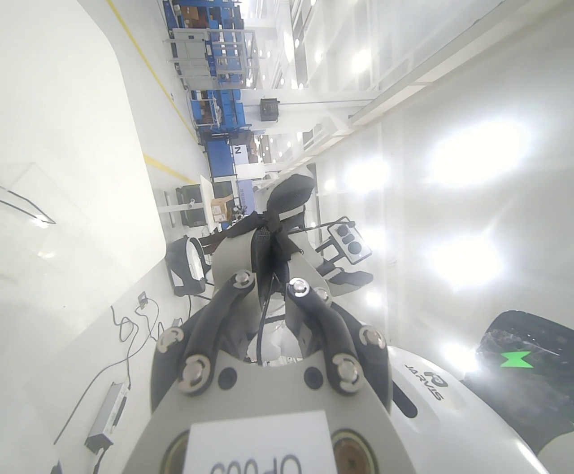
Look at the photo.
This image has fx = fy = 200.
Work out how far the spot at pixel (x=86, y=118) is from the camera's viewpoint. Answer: 0.38 m
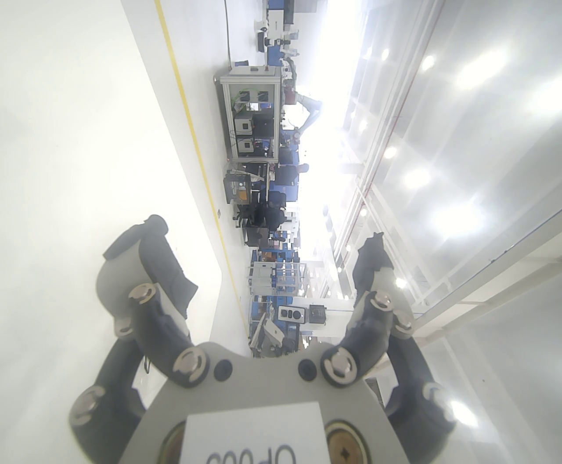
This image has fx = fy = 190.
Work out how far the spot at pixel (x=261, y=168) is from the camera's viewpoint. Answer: 3.61 m
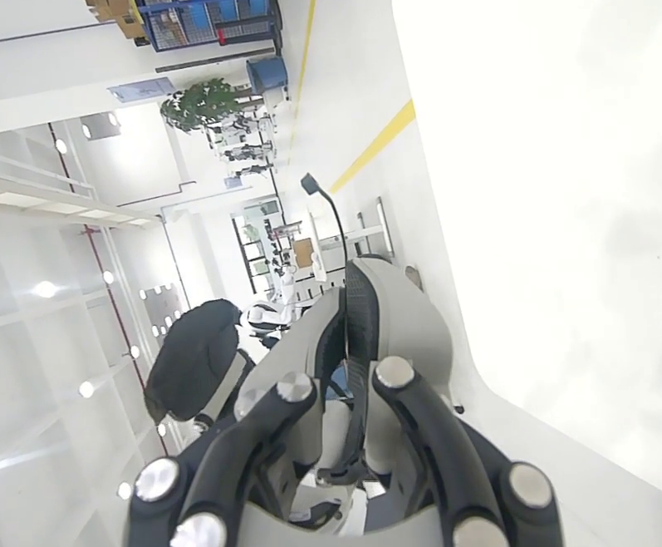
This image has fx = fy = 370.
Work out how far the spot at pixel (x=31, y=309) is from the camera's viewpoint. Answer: 4.93 m
